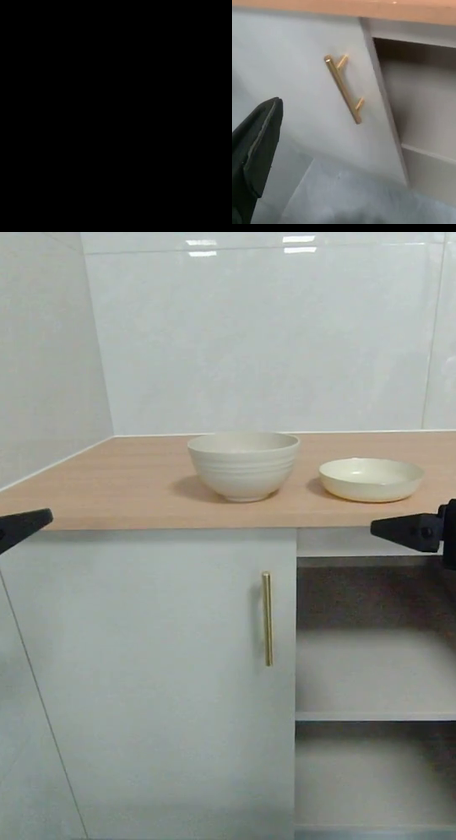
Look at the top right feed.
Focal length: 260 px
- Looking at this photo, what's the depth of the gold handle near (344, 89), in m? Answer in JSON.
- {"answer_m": 0.348}
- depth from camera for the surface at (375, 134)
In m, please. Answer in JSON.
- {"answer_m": 0.475}
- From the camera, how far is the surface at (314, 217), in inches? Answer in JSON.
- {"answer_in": 36.7}
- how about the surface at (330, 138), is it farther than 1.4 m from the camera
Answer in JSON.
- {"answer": false}
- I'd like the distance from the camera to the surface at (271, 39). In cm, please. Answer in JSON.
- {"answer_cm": 36.4}
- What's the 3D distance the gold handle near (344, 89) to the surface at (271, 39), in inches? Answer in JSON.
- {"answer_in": 4.9}
